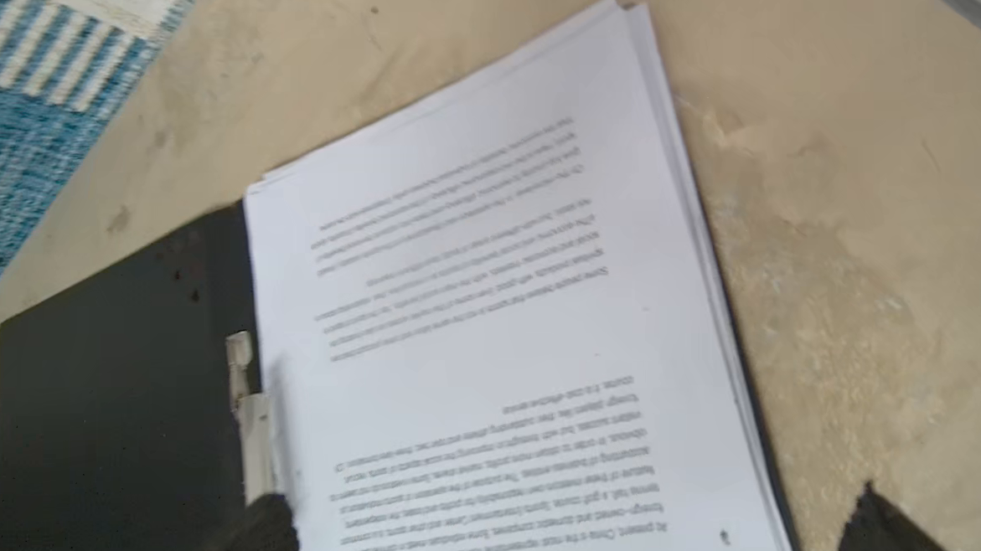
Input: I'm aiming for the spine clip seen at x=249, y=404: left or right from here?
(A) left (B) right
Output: (A) left
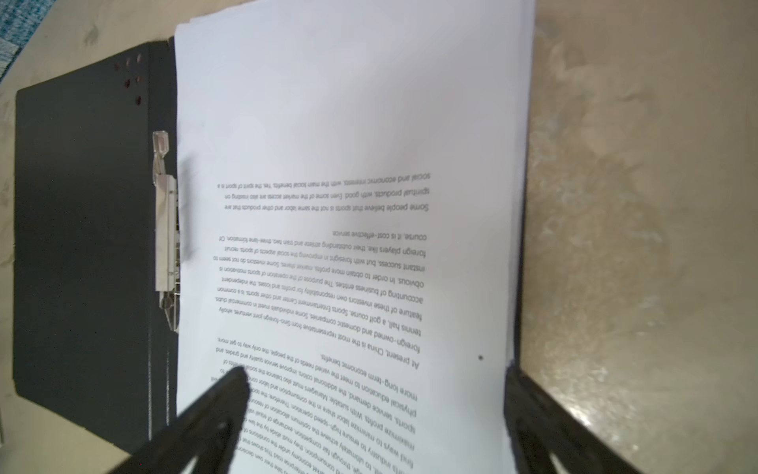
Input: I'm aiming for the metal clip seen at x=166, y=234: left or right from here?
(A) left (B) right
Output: (A) left
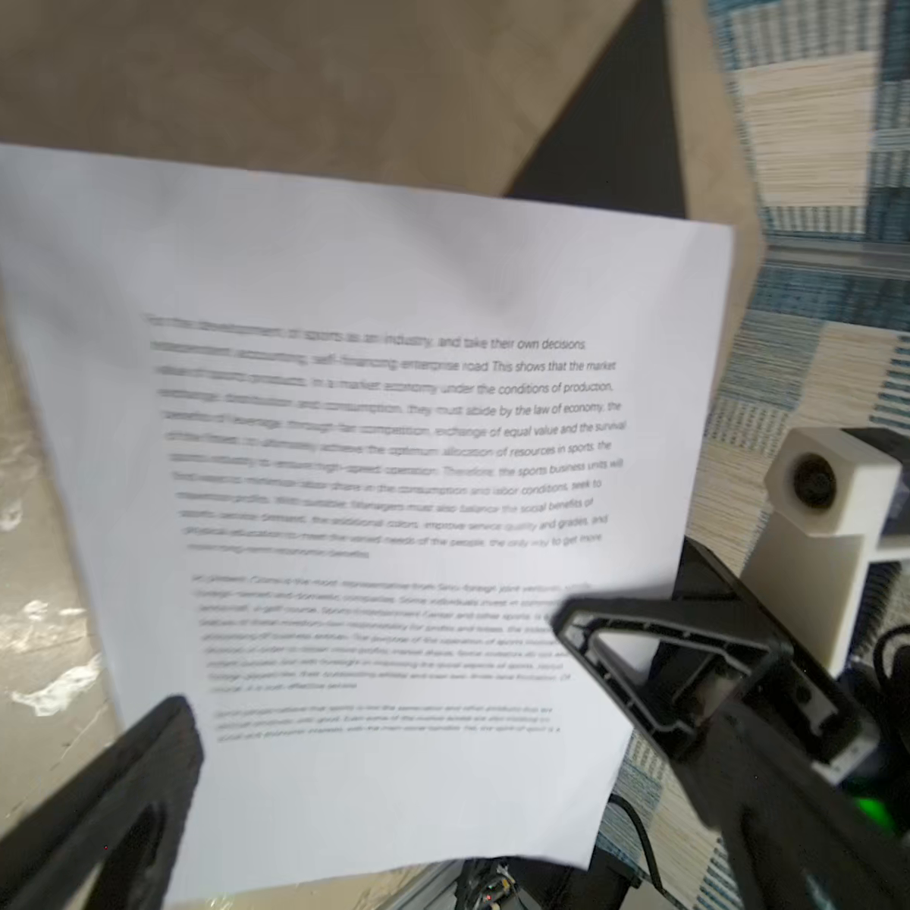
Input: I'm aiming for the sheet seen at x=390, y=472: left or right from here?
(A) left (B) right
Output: (A) left
